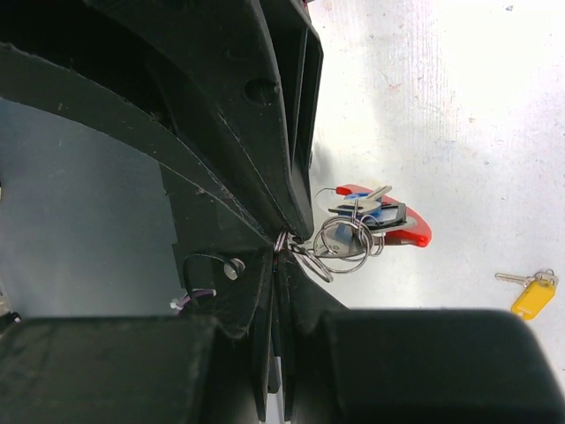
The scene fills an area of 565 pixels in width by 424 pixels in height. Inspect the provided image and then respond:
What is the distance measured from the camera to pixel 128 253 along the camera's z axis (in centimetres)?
49.2

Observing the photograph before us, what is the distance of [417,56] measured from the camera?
0.323 m

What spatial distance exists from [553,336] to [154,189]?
1.562ft

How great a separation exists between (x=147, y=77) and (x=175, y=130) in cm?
1.5

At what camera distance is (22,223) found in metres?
0.544

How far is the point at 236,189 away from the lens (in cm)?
11.9

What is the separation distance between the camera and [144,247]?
1.578 feet

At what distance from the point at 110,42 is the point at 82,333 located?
2.68 inches

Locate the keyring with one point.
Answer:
[281,240]

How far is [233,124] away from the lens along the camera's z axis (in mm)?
92

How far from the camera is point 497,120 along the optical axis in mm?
316

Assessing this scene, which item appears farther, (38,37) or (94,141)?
(94,141)

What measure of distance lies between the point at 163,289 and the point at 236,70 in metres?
0.464

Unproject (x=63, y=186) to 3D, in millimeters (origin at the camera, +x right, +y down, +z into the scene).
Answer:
(-315, -35, 498)

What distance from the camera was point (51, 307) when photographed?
57.4 cm

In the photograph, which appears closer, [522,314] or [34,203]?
[522,314]

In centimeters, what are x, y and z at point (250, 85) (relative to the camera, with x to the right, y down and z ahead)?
(-0.7, -2.9, 8.1)

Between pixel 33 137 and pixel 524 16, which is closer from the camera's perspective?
pixel 524 16
